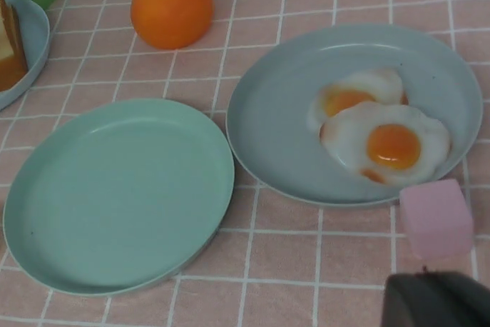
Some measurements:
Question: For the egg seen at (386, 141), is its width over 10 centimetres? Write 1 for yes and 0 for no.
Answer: 0

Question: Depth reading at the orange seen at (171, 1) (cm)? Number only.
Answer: 56.7

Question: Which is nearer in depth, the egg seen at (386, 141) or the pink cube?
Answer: pink cube

